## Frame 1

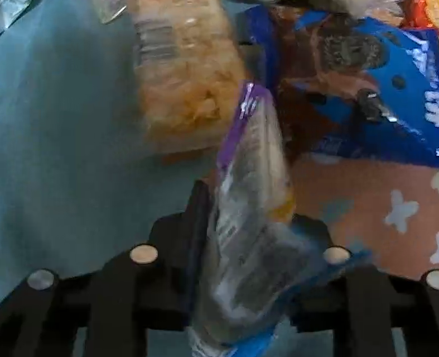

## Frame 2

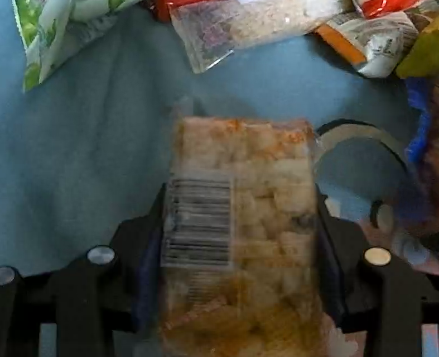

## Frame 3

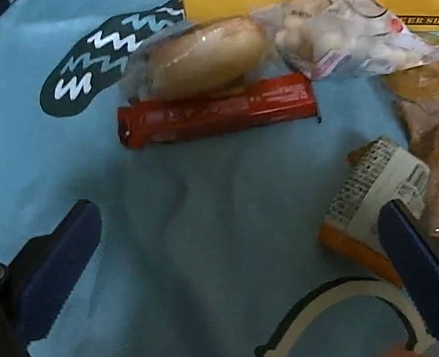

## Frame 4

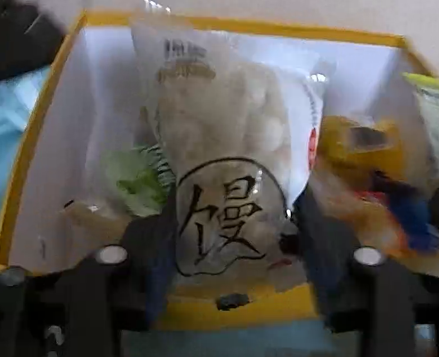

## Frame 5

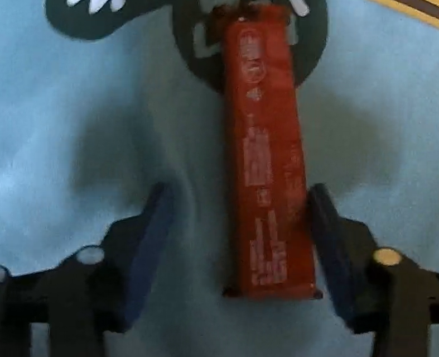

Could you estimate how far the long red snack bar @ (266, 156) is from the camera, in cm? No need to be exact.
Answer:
12
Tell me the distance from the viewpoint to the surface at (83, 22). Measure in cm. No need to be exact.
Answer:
15
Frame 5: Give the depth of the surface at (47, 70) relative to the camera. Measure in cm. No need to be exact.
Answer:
14
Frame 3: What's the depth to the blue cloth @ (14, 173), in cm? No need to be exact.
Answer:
20
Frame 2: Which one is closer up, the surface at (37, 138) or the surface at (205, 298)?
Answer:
surface at (205, 298)
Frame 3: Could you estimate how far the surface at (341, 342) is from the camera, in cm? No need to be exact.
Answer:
14
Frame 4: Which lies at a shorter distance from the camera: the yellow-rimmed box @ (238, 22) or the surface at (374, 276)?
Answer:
surface at (374, 276)
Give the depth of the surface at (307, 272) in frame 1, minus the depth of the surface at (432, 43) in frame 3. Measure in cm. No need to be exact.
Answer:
-12
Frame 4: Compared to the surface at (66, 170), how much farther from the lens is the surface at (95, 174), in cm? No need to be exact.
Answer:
5
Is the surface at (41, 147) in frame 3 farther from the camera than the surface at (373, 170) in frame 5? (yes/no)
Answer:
yes
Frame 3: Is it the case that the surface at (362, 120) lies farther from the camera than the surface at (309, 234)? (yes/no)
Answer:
yes
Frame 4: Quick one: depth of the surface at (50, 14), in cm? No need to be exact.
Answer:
33
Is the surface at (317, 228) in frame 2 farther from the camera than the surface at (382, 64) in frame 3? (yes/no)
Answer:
no
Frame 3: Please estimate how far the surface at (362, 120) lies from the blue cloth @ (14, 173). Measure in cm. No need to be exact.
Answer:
23
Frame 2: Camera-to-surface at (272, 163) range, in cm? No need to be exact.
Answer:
10
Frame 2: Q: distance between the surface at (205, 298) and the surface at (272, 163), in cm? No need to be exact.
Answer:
4
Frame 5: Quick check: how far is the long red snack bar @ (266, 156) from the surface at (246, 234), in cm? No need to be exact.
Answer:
3
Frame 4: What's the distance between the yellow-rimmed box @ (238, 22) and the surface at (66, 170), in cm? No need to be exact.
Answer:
19
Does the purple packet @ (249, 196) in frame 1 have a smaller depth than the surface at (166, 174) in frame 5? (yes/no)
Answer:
yes
